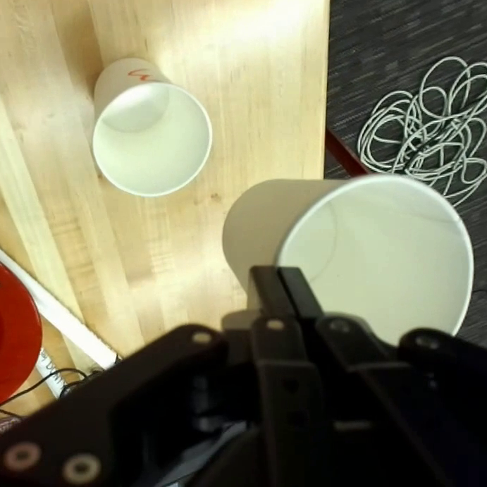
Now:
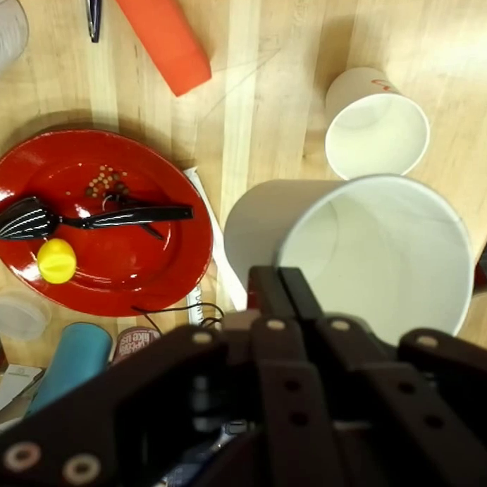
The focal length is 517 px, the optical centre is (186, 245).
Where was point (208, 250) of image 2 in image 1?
[36, 313]
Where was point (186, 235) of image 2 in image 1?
[1, 305]
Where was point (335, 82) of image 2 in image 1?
[97, 84]
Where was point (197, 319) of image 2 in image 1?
[59, 388]
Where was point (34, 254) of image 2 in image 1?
out of view
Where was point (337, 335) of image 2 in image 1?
on the gripper
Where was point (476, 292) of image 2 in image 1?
hidden
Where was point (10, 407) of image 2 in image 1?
out of view
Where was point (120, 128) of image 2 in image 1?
out of view
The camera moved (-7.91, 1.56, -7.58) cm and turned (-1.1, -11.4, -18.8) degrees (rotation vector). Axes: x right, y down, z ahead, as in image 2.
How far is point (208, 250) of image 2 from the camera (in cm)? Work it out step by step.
Same point in image 1: (36, 313)
Lens distortion: small
Corrected for the turn = (36, 313) rotated by (1.1, 11.4, 18.8) degrees = (130, 267)
Shift in x = 130 − 208 = -78 px
Pixels from centre = 130 − 186 = -56 px
Depth = (focal length × move right − pixels from centre × move ahead) ÷ shift = (517 × (-7.91) − (-56) × (-7.58)) ÷ (-78) = (-4089.47 − 424.48) ÷ (-78) = -4513.95 ÷ (-78) = 57.9 cm
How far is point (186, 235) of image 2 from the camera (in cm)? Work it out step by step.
Same point in image 1: (1, 305)
Lens distortion: small
Corrected for the turn = (1, 305) rotated by (1.1, 11.4, 18.8) degrees = (102, 249)
Shift in x = 102 − 186 = -84 px
Pixels from centre = 102 − 186 = -84 px
Depth = (focal length × move right − pixels from centre × move ahead) ÷ shift = (517 × (-7.91) − (-84) × (-7.58)) ÷ (-84) = (-4089.47 − 636.72) ÷ (-84) = -4726.19 ÷ (-84) = 56.3 cm
